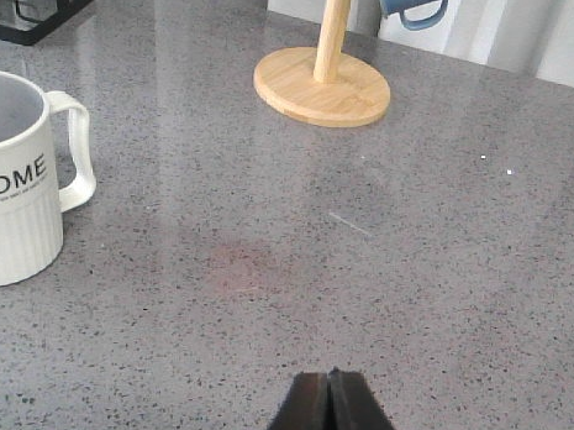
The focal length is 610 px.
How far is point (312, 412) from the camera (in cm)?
9.5
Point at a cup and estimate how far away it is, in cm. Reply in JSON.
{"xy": [3, 203], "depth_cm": 31.5}
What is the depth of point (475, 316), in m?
0.41
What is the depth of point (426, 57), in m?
0.67
